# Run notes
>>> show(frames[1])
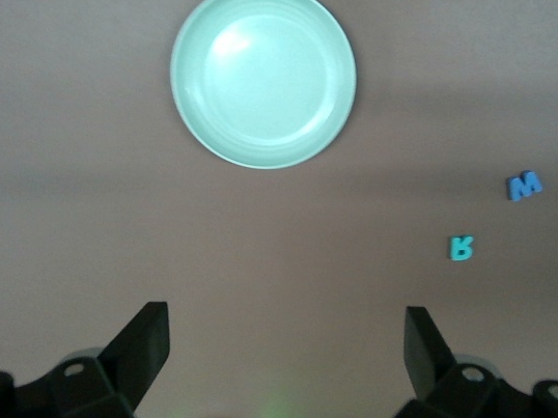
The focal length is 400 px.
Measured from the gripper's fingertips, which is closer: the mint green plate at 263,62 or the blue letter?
mint green plate
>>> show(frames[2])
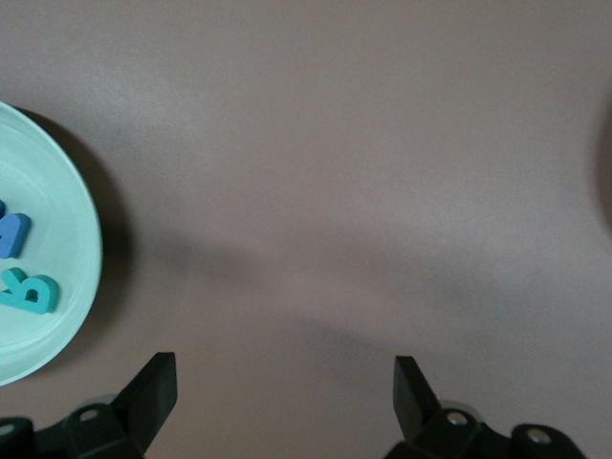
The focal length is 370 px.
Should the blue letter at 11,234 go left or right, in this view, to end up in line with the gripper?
right
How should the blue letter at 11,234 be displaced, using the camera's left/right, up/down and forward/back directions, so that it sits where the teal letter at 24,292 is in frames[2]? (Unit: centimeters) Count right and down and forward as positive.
+0.4, +4.0, +0.6
